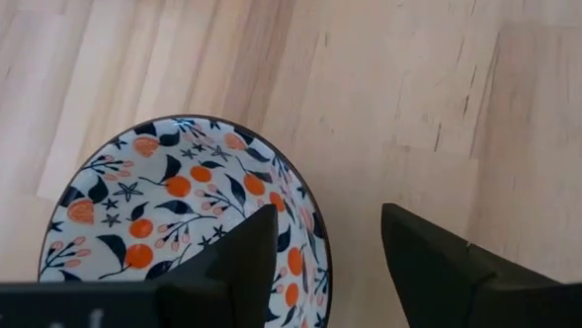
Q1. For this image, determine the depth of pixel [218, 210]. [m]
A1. 0.166 metres

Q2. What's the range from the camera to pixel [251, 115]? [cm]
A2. 18.2 centimetres

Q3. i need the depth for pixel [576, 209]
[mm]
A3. 138 millimetres

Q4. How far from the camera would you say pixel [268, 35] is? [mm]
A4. 187 millimetres

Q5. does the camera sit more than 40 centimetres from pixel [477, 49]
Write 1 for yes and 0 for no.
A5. 0

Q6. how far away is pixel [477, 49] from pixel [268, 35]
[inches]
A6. 4.5 inches

